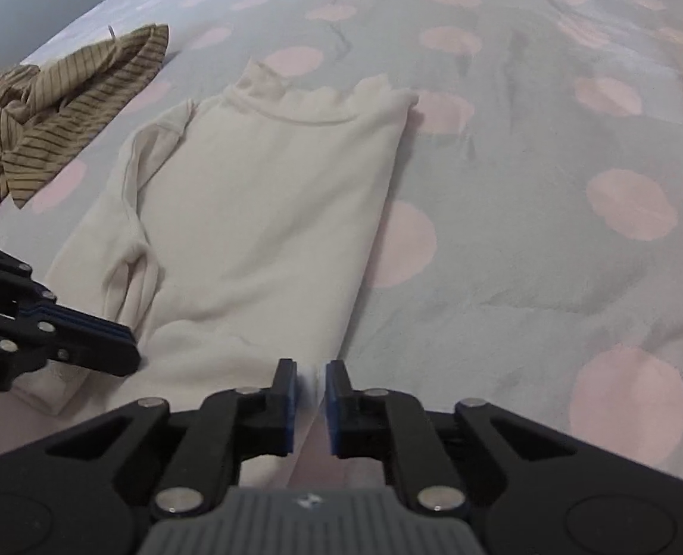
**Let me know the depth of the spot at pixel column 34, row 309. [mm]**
Roughly 165 mm.

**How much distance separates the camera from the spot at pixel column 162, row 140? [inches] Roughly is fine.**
Roughly 14 in.

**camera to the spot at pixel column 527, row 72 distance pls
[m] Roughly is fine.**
Roughly 0.37 m.

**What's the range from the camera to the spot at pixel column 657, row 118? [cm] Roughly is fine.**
Roughly 31 cm.

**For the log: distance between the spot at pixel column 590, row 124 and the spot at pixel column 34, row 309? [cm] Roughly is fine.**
Roughly 40 cm.

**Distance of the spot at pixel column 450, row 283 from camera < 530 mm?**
Yes.

